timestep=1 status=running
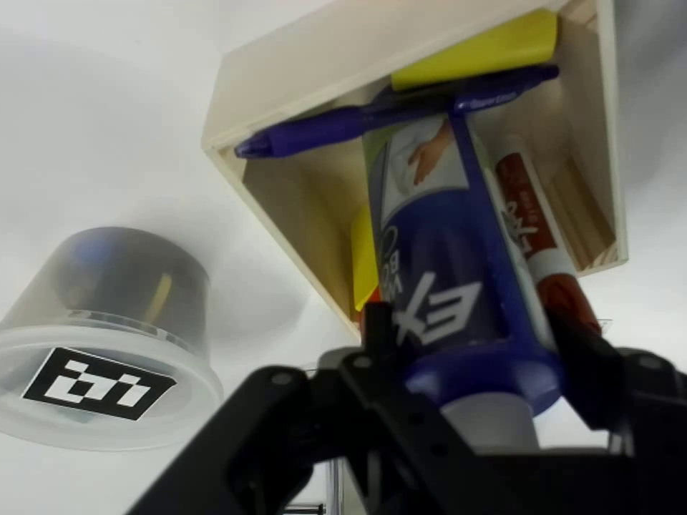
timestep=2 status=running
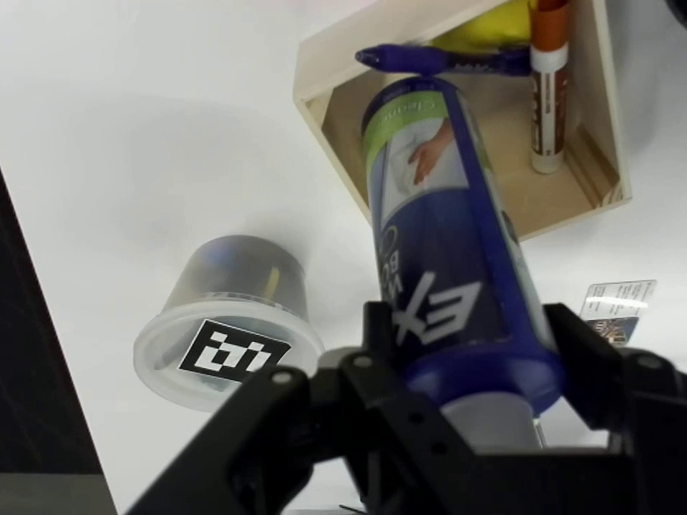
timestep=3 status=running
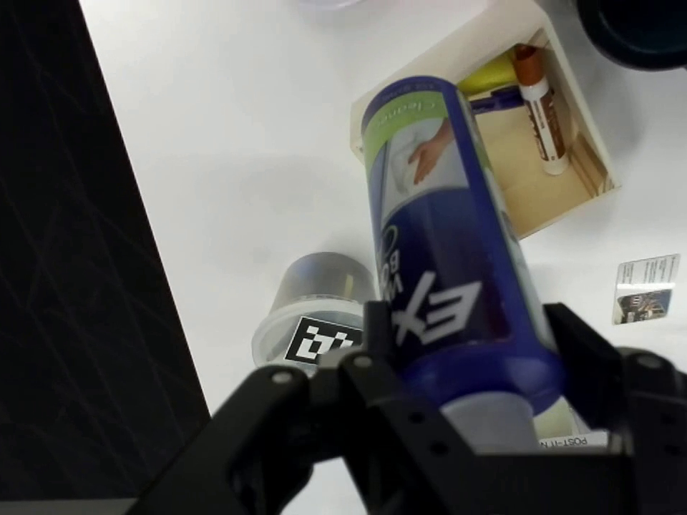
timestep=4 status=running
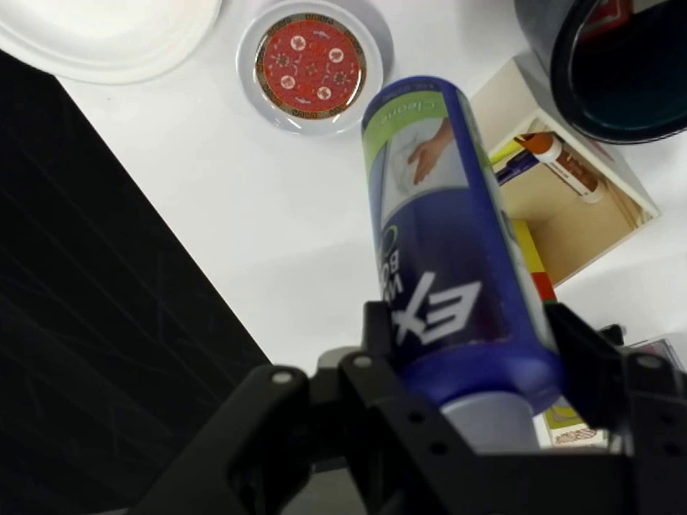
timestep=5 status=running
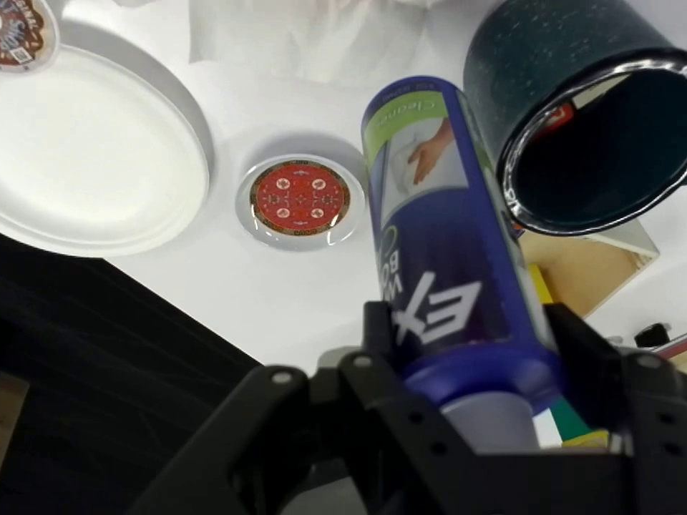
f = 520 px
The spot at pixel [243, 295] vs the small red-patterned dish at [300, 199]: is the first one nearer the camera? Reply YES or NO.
NO.

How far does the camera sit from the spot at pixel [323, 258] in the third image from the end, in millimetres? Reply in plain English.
I'd say 454mm.

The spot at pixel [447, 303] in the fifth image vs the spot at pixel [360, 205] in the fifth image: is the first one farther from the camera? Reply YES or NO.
NO.

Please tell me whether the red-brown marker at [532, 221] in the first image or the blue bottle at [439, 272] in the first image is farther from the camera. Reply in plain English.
The red-brown marker lies farther out.

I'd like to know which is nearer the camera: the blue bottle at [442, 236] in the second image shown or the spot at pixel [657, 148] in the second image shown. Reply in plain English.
The blue bottle at [442, 236] in the second image shown is closer to the camera.

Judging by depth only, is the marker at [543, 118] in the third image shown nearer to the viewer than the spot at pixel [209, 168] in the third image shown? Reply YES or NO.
YES.

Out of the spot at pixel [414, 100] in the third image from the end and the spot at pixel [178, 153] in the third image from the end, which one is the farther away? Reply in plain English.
The spot at pixel [178, 153] in the third image from the end, I'd say.

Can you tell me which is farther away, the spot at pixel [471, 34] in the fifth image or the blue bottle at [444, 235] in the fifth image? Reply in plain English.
The spot at pixel [471, 34] in the fifth image, by depth.

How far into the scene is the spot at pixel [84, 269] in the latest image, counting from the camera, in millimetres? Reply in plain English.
That's 1468mm.

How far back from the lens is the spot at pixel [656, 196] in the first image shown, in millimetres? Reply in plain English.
It's about 276mm away.

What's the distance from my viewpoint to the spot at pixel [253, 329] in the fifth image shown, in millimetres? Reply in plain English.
Approximately 467mm.

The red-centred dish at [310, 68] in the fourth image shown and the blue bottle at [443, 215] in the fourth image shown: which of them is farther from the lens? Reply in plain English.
Probably the red-centred dish.

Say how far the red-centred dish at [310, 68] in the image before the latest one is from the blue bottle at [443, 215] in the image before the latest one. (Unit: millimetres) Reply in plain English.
Looks like 190mm.

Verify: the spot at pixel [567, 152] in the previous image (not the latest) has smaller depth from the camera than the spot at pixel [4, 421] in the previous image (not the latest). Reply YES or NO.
YES.

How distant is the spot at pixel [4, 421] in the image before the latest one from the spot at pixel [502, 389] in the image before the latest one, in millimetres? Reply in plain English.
About 2493mm.

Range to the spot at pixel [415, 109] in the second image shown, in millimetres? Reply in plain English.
The camera is 204mm from the spot at pixel [415, 109] in the second image shown.

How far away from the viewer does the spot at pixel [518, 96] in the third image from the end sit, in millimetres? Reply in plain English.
I'd say 326mm.

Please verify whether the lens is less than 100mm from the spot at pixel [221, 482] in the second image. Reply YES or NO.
YES.

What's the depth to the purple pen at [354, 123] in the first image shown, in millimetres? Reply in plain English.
Estimated at 190mm.

